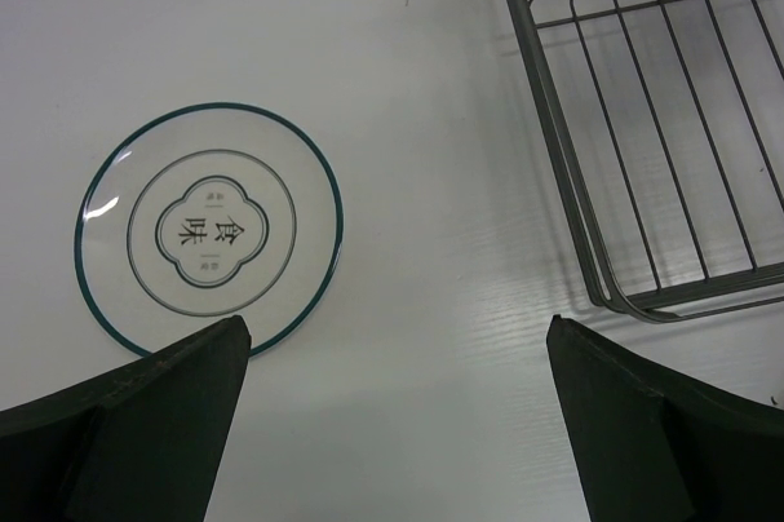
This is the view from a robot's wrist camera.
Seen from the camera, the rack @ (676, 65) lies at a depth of 14 inches.
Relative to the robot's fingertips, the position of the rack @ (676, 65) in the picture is higher.
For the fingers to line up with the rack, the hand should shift 8 inches right.
